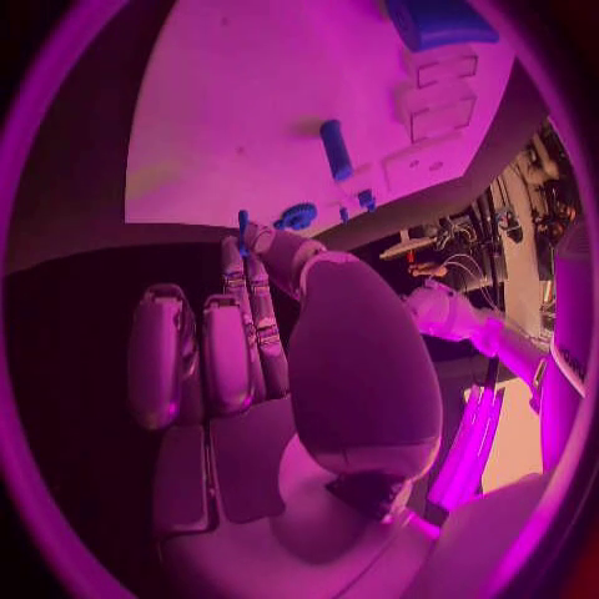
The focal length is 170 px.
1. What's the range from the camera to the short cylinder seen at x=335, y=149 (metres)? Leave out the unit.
0.104
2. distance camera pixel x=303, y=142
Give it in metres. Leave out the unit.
0.128
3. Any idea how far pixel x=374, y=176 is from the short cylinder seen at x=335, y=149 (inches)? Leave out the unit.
5.3
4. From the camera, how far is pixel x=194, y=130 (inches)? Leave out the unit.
3.3
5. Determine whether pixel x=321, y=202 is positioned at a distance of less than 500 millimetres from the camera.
Yes.
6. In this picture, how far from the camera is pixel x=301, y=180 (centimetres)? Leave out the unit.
18.5
